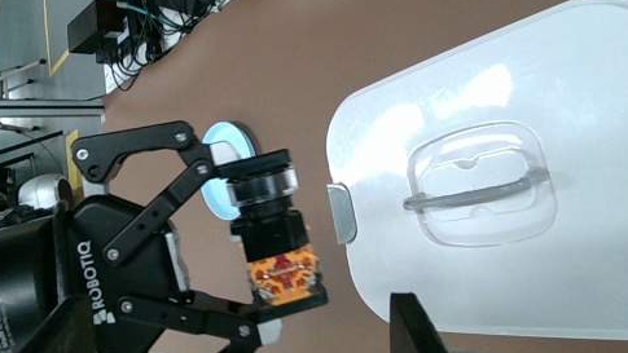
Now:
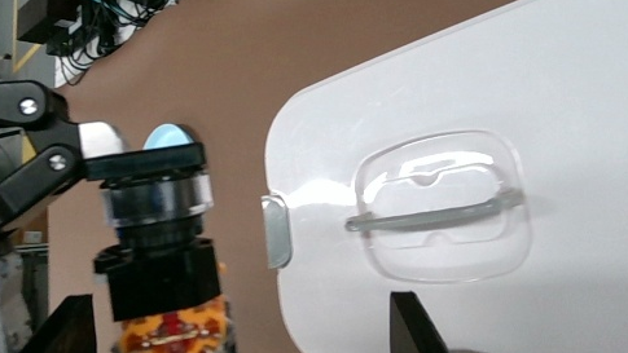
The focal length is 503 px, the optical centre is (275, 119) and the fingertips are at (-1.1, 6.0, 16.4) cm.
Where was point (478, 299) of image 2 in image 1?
[516, 257]
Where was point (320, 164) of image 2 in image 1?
[376, 155]
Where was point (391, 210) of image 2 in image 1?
[440, 190]
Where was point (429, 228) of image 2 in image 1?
[472, 203]
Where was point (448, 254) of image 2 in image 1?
[490, 222]
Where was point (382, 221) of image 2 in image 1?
[433, 201]
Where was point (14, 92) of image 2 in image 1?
[172, 129]
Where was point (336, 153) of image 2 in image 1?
[389, 145]
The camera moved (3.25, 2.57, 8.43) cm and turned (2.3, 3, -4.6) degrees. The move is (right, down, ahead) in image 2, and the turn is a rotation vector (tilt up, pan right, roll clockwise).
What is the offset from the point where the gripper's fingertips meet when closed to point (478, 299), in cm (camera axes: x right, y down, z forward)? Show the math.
In image 1: (516, 257)
Lens distortion: small
Without the rotation = (516, 257) rotated by (-2.3, -3, 4.6) degrees = (475, 293)
Disparity in y = 293 - 299 = -6 px, too small to triangulate
Depth by eye: about 31.6 cm
Right of the camera: about 12.9 cm
Down from the camera: about 11.4 cm
From the fingertips = (right, down, depth) - fingertips = (12.9, 11.4, 31.6) - (-1.1, 6.0, 16.4) = (14.0, 5.4, 15.2) cm
Between the fingers? no
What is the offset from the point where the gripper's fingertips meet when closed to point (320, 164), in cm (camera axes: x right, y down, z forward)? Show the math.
In image 1: (376, 155)
Lens distortion: small
Without the rotation = (376, 155) rotated by (-2.3, -3, 4.6) degrees = (345, 182)
Disparity in x = 345 - 320 = 25 px
Pixels from centre = 345 - 275 = 70 px
Depth = (focal length * move right - pixels from centre * move ahead) / disparity = (503 * 3.25 - 70 * 8.43) / 25 = (1634.75 - 590.1) / 25 = 1044.65 / 25 = 41.8 cm
Right of the camera = (x - centre x) * depth / focal length = (320 - 275) * 41.8 / 503 = 3.7 cm
Down from the camera = (y - centre y) * depth / focal length = (164 - 119) * 41.8 / 503 = 3.7 cm
From the fingertips = (right, down, depth) - fingertips = (3.7, 3.7, 41.8) - (-1.1, 6.0, 16.4) = (4.8, -2.3, 25.4) cm
Between the fingers? no
